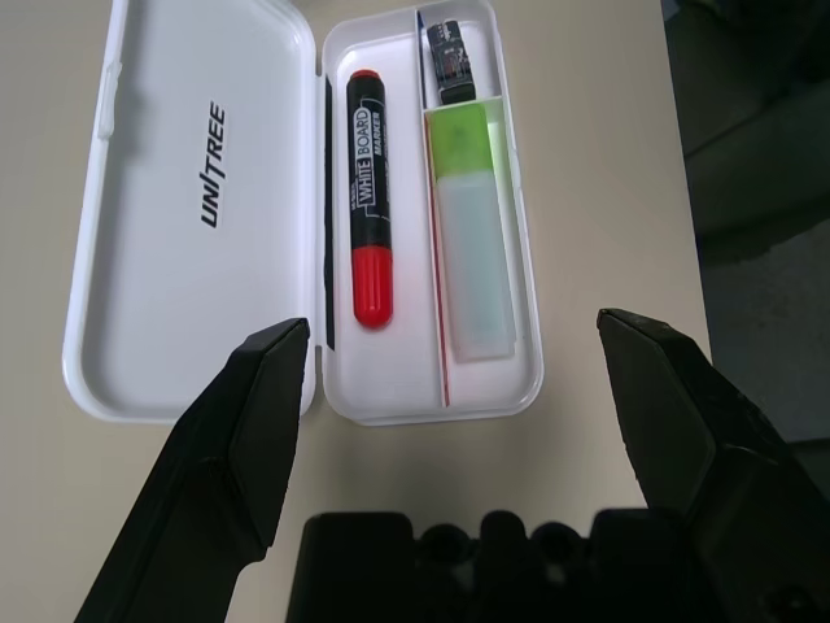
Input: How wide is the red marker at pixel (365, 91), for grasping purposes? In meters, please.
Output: 0.017 meters.
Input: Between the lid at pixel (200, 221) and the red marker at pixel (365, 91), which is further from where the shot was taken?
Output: The red marker.
